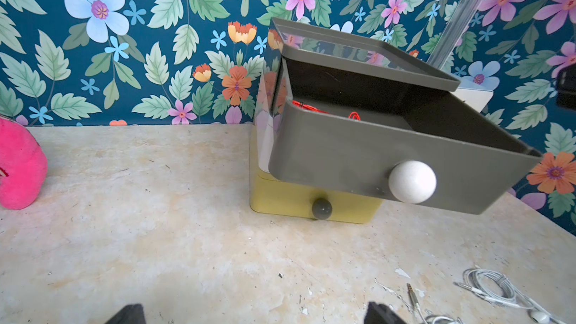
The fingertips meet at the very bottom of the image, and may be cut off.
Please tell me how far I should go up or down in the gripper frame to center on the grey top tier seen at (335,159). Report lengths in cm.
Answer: Up 2.3 centimetres
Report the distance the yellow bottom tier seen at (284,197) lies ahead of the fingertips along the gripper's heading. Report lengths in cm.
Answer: 23.4 centimetres
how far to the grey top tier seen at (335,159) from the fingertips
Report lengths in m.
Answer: 0.118 metres
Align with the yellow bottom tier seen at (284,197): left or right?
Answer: Right
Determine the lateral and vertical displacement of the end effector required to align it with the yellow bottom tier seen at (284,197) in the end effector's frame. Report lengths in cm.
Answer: Right 3.6 centimetres and down 8.5 centimetres
